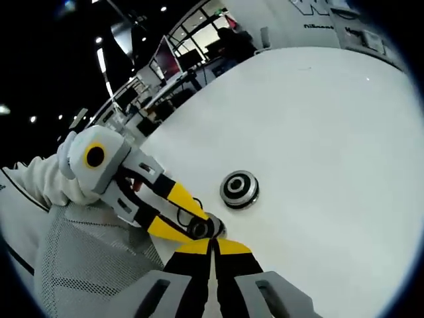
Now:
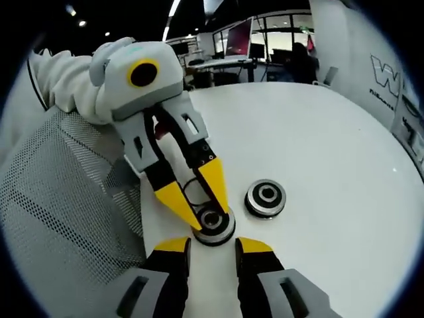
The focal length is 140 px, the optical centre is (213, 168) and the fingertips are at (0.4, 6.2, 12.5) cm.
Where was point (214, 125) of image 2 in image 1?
[178, 151]
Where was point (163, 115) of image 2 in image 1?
[128, 172]
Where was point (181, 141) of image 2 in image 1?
[149, 185]
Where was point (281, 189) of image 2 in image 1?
[248, 174]
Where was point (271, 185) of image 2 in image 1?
[237, 176]
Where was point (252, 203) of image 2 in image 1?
[227, 199]
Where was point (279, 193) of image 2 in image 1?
[246, 179]
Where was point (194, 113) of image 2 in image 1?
[147, 158]
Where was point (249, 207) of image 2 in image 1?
[228, 204]
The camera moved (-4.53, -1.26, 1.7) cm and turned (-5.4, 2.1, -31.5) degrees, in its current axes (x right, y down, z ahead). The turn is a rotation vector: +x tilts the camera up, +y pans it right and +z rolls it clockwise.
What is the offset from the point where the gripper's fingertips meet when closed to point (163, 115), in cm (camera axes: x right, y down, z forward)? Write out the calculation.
Match in image 1: (128, 172)
Lens distortion: too large to triangulate
Depth ≈ 13.6 cm
Right of the camera ≈ -5.4 cm
Down from the camera ≈ -5.7 cm
From the fingertips = (right, down, depth) − fingertips = (-5.4, -5.7, 13.6) − (0.4, 6.2, 12.5) = (-5.8, -11.9, 1.1) cm
Between the fingers? no
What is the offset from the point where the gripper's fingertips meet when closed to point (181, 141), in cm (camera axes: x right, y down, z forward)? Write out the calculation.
Match in image 1: (149, 185)
Lens distortion: too large to triangulate
Depth ≈ 13.7 cm
Right of the camera ≈ -3.3 cm
Down from the camera ≈ -2.8 cm
From the fingertips = (right, down, depth) − fingertips = (-3.3, -2.8, 13.7) − (0.4, 6.2, 12.5) = (-3.7, -9.0, 1.2) cm
Between the fingers? no
